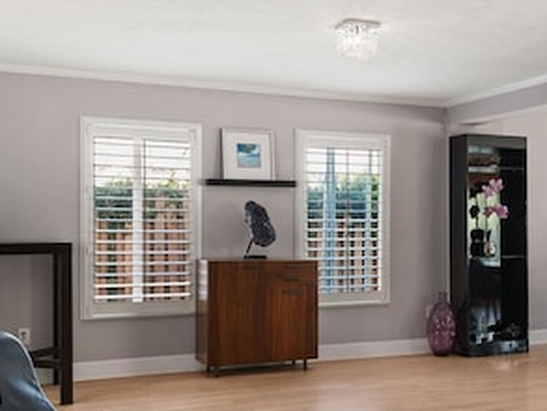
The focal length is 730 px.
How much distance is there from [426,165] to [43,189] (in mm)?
3525

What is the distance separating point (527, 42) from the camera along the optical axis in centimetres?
491

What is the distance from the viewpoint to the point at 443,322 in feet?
22.2

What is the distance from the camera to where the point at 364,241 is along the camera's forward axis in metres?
6.82

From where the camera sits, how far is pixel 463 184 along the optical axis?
688cm

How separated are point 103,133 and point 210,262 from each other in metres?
1.35

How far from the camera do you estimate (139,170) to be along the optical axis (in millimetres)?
6065

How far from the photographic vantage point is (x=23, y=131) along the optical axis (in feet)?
18.9

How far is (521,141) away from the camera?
7035 millimetres

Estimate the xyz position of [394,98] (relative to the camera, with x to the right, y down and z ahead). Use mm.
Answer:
(1136, -991, 6896)

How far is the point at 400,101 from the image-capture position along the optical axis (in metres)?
6.98

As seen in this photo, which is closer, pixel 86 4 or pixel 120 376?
pixel 86 4

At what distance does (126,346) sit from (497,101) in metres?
3.84

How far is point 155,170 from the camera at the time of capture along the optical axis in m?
6.11

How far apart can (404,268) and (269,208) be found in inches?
59.3

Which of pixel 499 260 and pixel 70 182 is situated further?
pixel 499 260

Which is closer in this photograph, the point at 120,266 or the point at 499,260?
the point at 120,266

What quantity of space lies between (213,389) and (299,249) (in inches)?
65.8

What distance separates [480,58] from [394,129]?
1677 millimetres

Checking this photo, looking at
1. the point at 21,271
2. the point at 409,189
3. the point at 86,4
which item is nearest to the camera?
the point at 86,4

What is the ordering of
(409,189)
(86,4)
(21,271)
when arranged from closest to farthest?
(86,4) → (21,271) → (409,189)

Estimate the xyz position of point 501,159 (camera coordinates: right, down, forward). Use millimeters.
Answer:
(2225, -440, 7121)

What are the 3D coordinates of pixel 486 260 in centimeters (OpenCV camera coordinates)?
(206, 53, 697)
